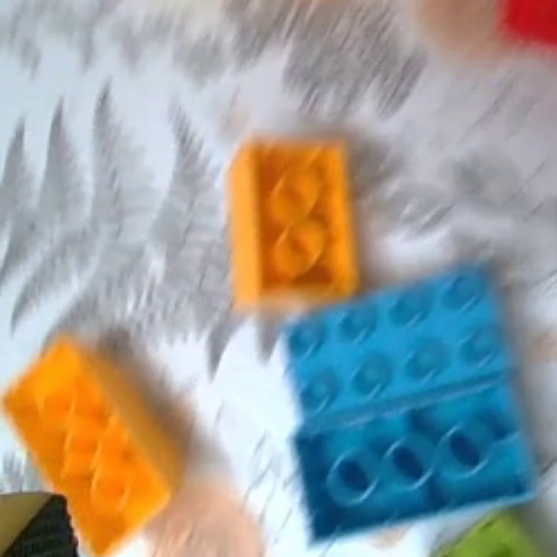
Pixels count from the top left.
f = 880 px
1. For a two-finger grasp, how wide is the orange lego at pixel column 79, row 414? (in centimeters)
It's about 3.7 centimeters across.
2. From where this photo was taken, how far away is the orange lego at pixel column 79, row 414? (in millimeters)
Maybe 273 millimeters.
